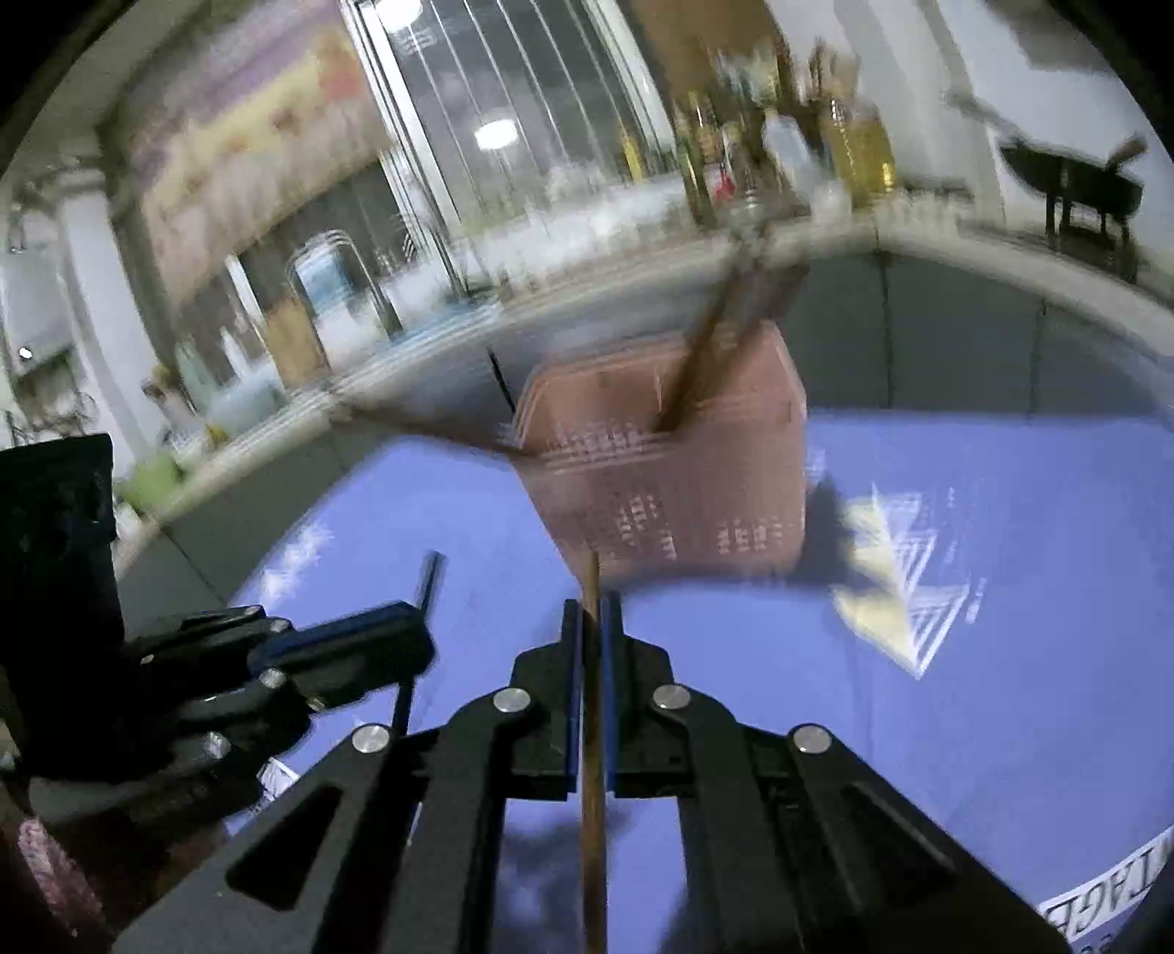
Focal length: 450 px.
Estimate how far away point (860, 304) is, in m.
0.695
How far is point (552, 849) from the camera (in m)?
0.170
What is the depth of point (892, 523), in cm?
25.4
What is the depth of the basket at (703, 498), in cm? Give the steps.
Physical size ≈ 16.0 cm
Opposite edges: (517, 467), (803, 445)
Size in the image = √((803 − 517)² + (467 − 445)²) = 287 px
Depth = focal length × physical size ÷ size in the image = 450 × 16.0 ÷ 287 = 25.1 cm
